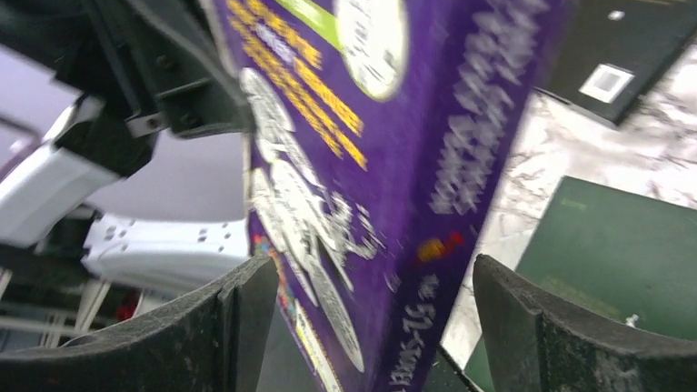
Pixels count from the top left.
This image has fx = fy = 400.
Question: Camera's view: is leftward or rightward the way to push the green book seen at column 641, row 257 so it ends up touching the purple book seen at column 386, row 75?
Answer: leftward

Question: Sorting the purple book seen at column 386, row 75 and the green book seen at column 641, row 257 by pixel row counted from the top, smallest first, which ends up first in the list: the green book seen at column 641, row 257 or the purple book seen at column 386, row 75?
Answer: the purple book

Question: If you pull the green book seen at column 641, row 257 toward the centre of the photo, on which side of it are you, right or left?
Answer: left

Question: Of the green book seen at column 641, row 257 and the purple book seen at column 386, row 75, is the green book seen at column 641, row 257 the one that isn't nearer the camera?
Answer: yes

